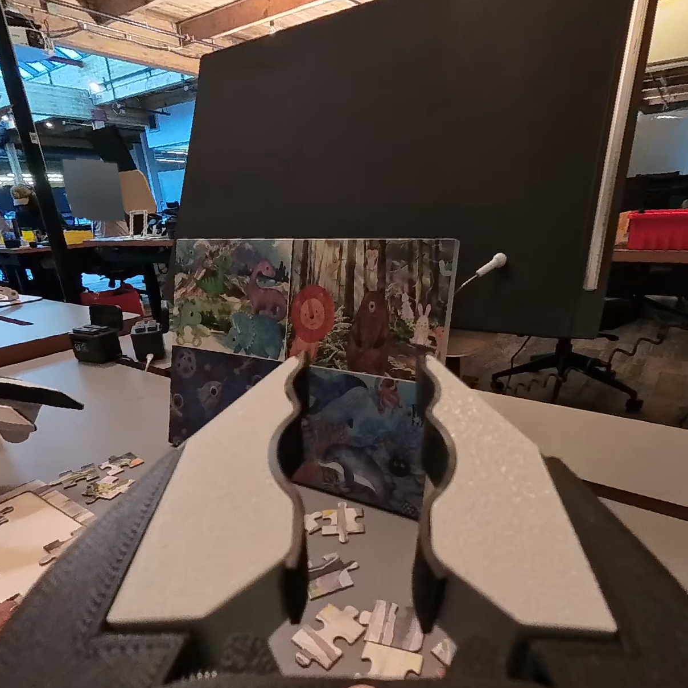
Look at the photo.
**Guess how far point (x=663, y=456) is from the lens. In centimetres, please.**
The depth is 42.3 centimeters.

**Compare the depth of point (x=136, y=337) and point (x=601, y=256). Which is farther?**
Point (x=136, y=337), by depth.

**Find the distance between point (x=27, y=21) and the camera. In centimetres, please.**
Maybe 543.6 centimeters.

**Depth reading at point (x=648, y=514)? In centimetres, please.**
The depth is 34.3 centimeters.

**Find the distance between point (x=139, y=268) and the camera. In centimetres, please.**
About 356.7 centimeters from the camera.

